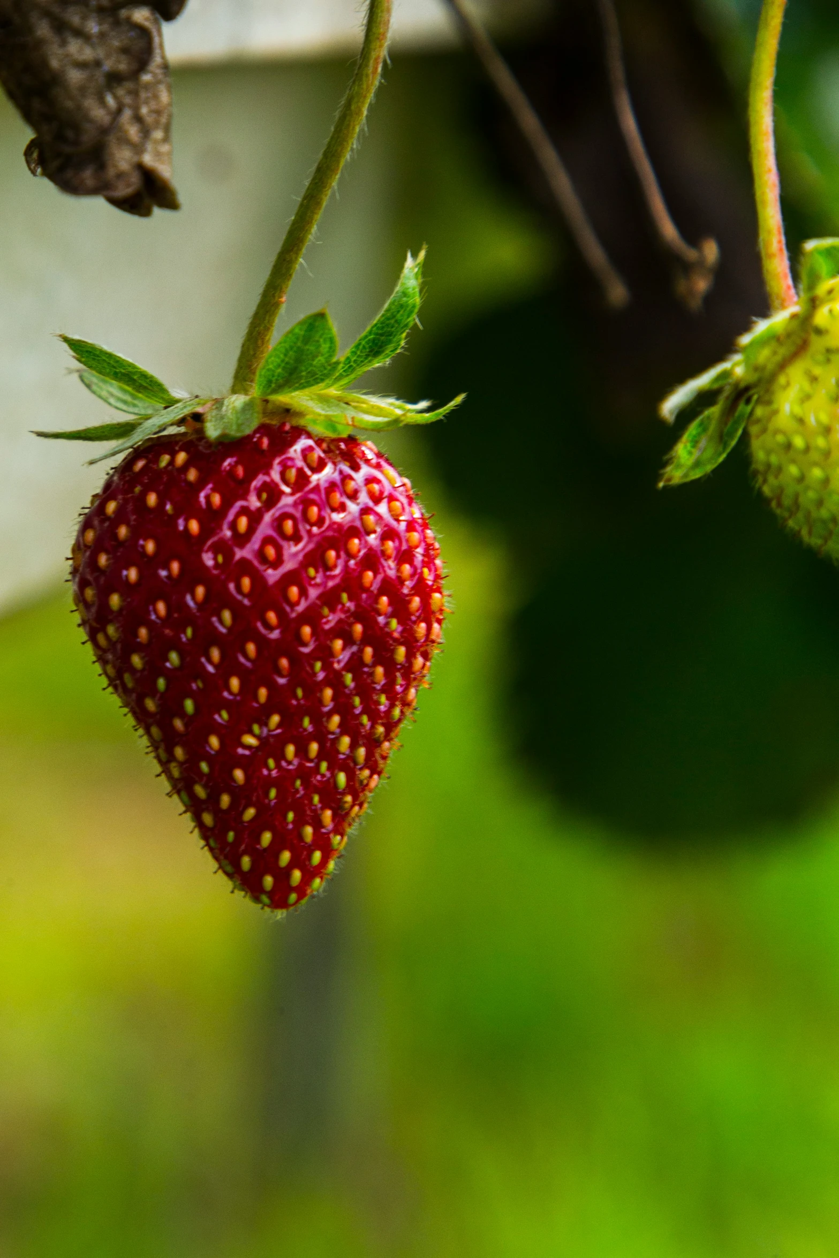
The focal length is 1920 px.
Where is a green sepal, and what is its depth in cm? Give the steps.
Position in the image: (356, 411)
Endpoints: (271, 404), (459, 404)
Size in the image = 459 - 271 = 188 px
Real size ≈ 1.5 cm
Depth = focal length × real size / size in the image = 1920 × 1.5 / 188 = 15.3 cm
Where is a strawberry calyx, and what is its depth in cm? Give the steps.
Position in the image: (277, 389)
Endpoints: (35, 434), (462, 396)
Size in the image = √((462 - 35)² + (434 - 396)²) = 429 px
Real size ≈ 3.4 cm
Depth = focal length × real size / size in the image = 1920 × 3.4 / 429 = 15.2 cm
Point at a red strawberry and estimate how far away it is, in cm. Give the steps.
Position in the image: (262, 634)
Endpoints: (235, 442), (300, 899)
Size in the image = √((300 - 235)² + (899 - 442)²) = 462 px
Real size ≈ 3.8 cm
Depth = focal length × real size / size in the image = 1920 × 3.8 / 462 = 15.8 cm
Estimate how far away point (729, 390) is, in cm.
16.7
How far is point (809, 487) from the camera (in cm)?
16.3
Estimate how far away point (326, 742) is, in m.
0.16
